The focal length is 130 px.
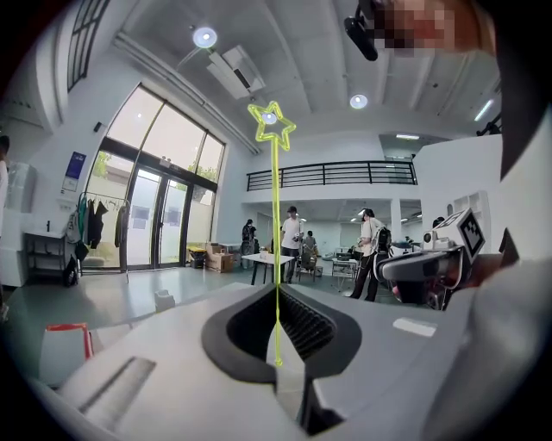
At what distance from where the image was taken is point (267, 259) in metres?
1.963

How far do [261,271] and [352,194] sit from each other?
3.554 metres

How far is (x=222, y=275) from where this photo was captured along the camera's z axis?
3.018 meters

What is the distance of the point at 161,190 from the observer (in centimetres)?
253.1

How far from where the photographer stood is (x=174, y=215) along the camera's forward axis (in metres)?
2.890

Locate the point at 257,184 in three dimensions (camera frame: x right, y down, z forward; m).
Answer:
(-0.708, -1.354, 4.950)

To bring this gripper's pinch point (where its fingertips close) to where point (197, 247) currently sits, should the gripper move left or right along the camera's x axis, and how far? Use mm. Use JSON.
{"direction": "left", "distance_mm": 2334}

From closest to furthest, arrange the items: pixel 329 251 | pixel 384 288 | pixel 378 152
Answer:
pixel 384 288 → pixel 378 152 → pixel 329 251

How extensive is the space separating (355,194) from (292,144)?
9.825 feet

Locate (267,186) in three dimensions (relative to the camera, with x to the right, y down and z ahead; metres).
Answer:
(-0.290, -1.229, 4.754)

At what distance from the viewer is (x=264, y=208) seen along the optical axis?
6358 millimetres

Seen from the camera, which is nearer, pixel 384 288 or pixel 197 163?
pixel 384 288

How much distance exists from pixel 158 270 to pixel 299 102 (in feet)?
22.209

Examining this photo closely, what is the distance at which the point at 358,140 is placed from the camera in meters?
3.667

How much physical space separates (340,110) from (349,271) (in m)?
5.856

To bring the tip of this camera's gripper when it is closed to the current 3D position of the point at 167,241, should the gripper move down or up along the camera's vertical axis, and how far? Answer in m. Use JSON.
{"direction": "down", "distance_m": 0.512}

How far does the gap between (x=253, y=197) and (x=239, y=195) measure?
53.2 cm

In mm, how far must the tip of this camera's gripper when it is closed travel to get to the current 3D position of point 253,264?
4390

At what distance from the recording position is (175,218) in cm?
290.9

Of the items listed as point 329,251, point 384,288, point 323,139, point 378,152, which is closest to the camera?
point 384,288

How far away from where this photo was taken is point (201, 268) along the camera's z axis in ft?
10.639

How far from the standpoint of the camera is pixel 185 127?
286.1cm

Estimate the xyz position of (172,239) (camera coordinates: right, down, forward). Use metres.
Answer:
(-2.657, 0.536, 2.835)

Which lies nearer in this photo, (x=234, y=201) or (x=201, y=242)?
(x=201, y=242)

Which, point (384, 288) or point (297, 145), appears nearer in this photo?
point (384, 288)

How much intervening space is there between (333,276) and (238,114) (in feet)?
21.421

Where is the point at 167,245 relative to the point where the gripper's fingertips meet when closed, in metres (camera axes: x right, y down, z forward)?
(-2.727, 0.622, 2.584)
